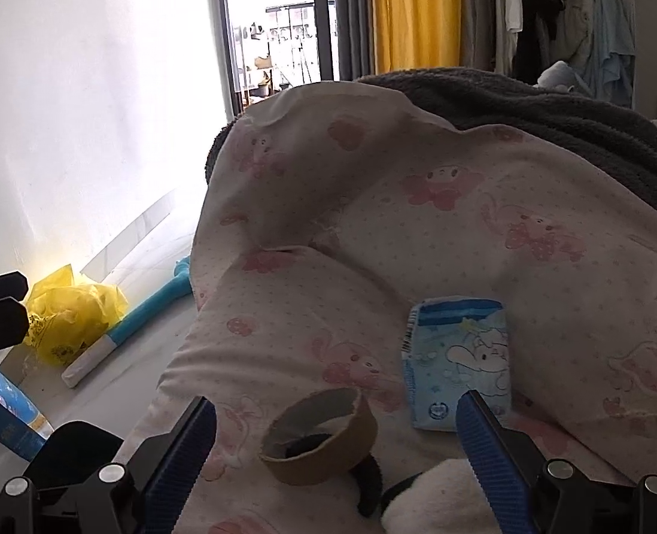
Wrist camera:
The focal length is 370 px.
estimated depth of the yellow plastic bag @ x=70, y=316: 0.80 meters
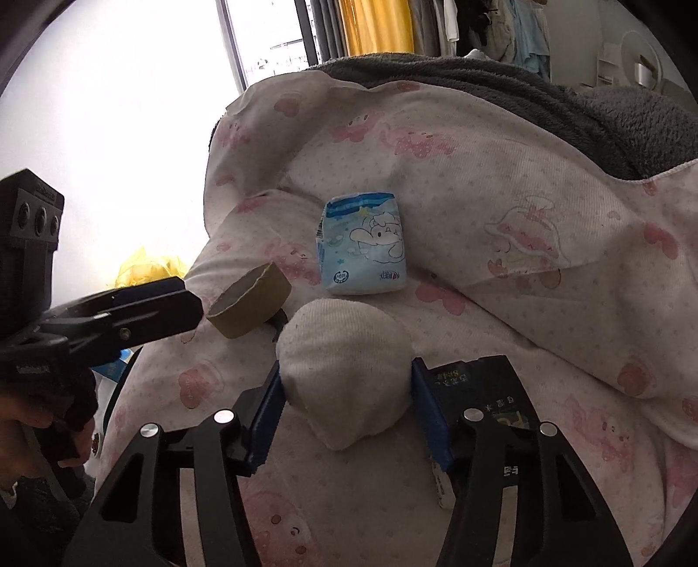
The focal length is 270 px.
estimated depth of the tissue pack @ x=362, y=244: 0.19 meters
